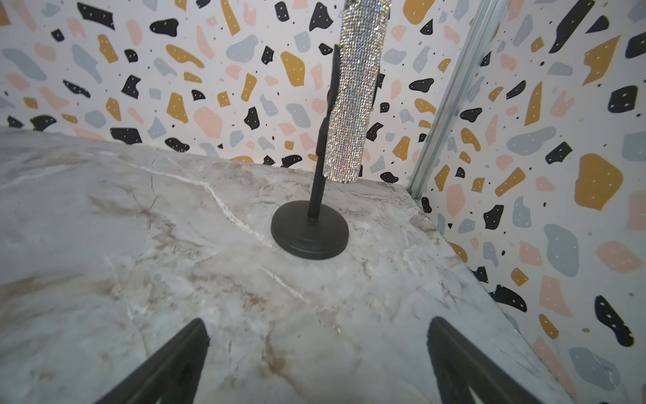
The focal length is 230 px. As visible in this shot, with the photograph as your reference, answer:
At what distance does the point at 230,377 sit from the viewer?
0.567 ft

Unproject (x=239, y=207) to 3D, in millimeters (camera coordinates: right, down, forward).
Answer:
(-122, 11, 352)

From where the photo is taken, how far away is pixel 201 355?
0.089 meters

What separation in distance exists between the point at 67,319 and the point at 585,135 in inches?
22.48

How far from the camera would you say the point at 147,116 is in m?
0.470

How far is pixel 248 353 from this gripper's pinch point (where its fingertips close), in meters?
0.130

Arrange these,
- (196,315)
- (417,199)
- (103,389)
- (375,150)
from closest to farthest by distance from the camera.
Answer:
1. (103,389)
2. (196,315)
3. (375,150)
4. (417,199)

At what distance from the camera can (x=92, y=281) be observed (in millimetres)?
213

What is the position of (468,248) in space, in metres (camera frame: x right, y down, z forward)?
(0.282, 0.085, 0.423)

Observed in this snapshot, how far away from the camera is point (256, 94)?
467mm

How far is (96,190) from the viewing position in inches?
12.67

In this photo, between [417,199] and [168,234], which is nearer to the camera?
[168,234]

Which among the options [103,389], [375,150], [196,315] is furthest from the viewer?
[375,150]

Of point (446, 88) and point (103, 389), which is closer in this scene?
point (103, 389)

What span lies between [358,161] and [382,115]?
32.7 cm

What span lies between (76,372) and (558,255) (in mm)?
500

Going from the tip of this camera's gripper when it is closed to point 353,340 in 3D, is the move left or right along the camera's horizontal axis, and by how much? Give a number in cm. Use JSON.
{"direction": "right", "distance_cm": 3.5}

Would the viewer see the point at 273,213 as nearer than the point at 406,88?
Yes

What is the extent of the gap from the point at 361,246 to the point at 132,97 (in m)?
0.518

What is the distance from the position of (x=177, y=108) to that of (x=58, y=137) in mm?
215

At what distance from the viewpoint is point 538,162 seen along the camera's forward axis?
32.8cm

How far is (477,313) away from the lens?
0.883 feet

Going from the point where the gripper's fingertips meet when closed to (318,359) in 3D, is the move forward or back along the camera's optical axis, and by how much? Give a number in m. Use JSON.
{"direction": "forward", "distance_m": 0.101}

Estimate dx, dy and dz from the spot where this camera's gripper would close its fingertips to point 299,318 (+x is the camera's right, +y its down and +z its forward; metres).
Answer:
(-0.017, 0.058, 0.127)

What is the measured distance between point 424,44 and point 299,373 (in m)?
0.546

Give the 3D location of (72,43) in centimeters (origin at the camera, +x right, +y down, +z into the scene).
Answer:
(-43.9, -26.2, 40.4)

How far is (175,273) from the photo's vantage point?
237 millimetres
